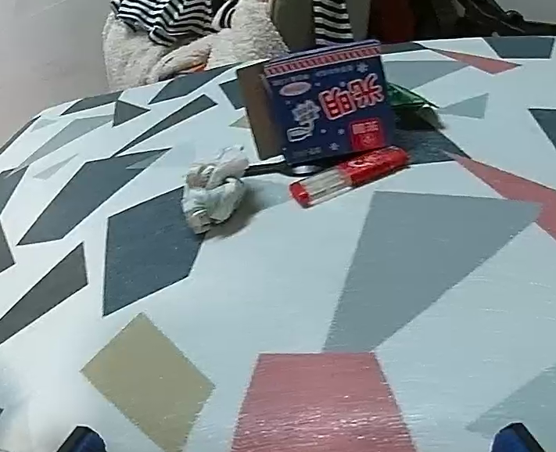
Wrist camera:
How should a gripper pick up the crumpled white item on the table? Close on it gently from both sides, since it looks soft and could tear or squash.
How far back from the lens is the crumpled tissue at pixel [215, 191]? Measure in millimetres. Its depth is about 311 millimeters.
Is pixel [493, 428] located more distant from the camera compared to the point at pixel [348, 175]? Yes or no? No
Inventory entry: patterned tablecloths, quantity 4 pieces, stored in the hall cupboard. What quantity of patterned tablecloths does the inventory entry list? The entry lists 4 pieces.
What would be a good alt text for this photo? A small box, a crumpled white tissue and a red and clear item sit on a table covered in a colourful geometric pattern.
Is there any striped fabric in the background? Yes, there is black and white striped fabric behind the table.
